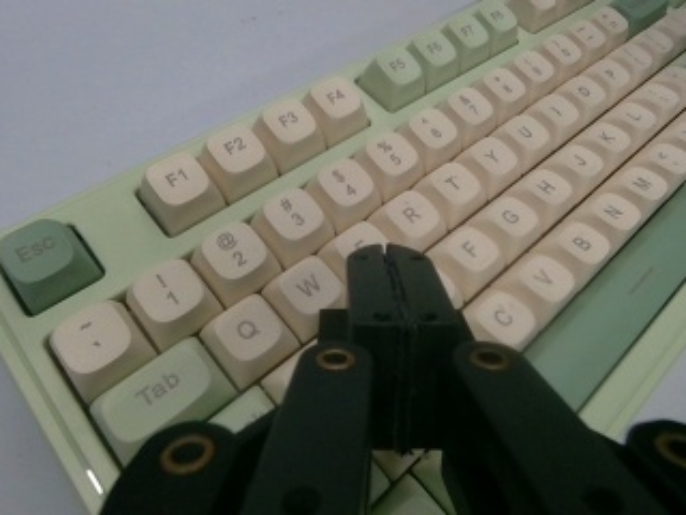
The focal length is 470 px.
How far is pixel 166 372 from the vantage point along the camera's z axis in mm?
103

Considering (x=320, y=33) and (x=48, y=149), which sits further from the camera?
(x=320, y=33)

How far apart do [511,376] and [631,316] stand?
3.22 inches

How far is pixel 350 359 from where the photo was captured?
0.228 feet

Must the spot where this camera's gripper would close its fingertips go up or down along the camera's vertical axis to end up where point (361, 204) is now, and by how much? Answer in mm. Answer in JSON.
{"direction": "up", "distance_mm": 23}

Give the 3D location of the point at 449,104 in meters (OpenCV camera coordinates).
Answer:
(0.036, -0.052, 0.157)

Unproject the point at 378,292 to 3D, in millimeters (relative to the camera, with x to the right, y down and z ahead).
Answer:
(6, 6, 83)

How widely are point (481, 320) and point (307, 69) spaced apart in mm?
152

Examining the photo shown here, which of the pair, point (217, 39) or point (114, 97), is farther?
point (217, 39)

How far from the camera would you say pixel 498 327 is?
4.67 inches

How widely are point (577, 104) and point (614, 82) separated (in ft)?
0.082

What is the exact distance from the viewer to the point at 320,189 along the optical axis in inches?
5.20

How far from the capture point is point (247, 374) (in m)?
0.108

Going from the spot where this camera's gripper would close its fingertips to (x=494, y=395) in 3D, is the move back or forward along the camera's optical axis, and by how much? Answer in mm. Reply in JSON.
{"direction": "back", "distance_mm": 53}

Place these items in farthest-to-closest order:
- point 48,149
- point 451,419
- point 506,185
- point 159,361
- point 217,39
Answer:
point 217,39 > point 48,149 > point 506,185 > point 159,361 > point 451,419

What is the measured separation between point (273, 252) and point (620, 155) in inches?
4.89

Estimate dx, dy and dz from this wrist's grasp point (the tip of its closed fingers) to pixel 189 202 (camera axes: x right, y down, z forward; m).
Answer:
(-0.049, -0.022, 0.010)

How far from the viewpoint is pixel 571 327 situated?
0.122 meters

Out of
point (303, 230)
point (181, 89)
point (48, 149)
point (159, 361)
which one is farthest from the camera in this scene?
point (181, 89)

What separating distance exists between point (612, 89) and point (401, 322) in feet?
0.522

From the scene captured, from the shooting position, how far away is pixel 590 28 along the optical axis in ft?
0.632

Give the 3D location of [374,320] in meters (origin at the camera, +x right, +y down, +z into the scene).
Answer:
(0.005, 0.010, 0.076)

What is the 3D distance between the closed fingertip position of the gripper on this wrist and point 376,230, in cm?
2.3

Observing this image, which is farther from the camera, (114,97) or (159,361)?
(114,97)

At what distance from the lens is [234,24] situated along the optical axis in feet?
0.762

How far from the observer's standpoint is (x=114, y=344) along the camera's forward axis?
103 millimetres
